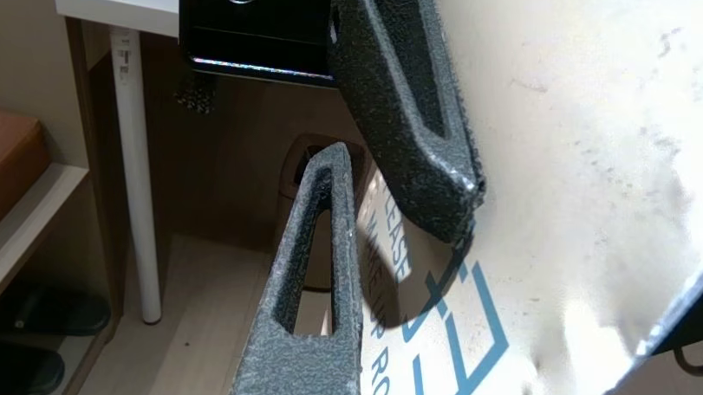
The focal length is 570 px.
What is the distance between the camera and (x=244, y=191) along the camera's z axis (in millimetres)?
1563

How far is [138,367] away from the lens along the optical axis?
42.95 inches

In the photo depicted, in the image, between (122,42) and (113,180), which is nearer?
(122,42)

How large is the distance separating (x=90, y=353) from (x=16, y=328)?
0.137 metres

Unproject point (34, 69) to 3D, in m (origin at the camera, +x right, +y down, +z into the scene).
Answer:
(-0.445, -0.179, 0.771)

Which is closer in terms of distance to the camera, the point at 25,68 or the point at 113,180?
the point at 25,68

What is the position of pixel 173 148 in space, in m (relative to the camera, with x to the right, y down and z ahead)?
(-0.511, -0.140, 1.602)

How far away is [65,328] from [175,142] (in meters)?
0.722

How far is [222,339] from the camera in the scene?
1193 mm

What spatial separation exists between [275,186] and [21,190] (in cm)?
84.2

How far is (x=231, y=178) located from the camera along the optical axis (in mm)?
1583

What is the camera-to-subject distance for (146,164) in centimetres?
91.2

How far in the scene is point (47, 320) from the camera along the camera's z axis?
1.018m

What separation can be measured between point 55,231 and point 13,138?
0.258 meters

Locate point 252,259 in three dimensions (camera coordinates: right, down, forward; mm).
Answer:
(-245, 151, 1383)

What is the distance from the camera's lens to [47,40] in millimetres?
740

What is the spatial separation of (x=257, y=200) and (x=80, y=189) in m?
0.699

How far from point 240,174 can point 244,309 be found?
47.6 centimetres

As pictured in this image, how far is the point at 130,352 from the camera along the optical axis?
110.9 centimetres

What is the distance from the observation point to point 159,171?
152.0 cm
